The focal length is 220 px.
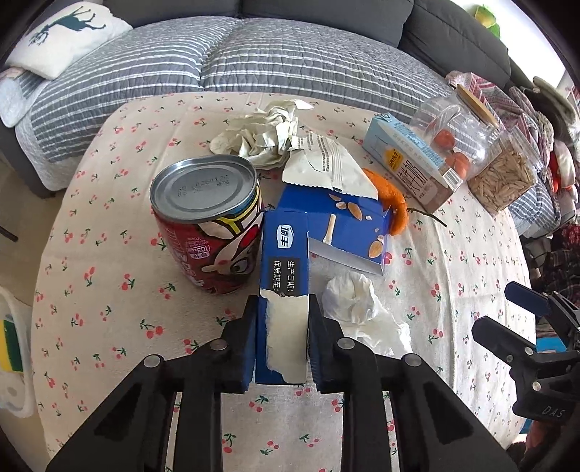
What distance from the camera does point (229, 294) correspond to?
0.153 meters

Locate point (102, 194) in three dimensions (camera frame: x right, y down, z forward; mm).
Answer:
(-187, -53, 169)

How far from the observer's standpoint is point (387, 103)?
0.928 ft

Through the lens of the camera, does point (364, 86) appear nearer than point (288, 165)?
No

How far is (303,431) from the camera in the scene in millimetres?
118

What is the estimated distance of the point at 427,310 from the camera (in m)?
0.168

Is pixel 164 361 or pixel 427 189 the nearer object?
pixel 164 361

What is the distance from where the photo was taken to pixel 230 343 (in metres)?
0.078

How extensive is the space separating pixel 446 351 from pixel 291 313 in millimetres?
172

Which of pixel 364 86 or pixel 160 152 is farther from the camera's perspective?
pixel 364 86

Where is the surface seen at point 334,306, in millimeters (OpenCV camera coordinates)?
(34, 41, 145)

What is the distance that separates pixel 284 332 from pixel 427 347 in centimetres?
14.8

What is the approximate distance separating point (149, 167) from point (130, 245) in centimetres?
8.5

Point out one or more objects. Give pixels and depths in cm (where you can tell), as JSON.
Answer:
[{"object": "small blue carton", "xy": [286, 254], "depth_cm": 11.1}, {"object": "striped sofa", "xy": [290, 55], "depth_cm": 25.6}, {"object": "white bin", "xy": [11, 345]}, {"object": "crumpled tissue", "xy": [355, 305], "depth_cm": 14.1}, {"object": "red can", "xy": [207, 225], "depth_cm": 8.7}, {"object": "white wrapper", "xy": [326, 163], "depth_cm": 16.8}]

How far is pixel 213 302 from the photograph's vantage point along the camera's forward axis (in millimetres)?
149

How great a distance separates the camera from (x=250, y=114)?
0.183 m

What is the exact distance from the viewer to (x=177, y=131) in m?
0.209

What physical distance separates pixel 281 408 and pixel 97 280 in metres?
0.175
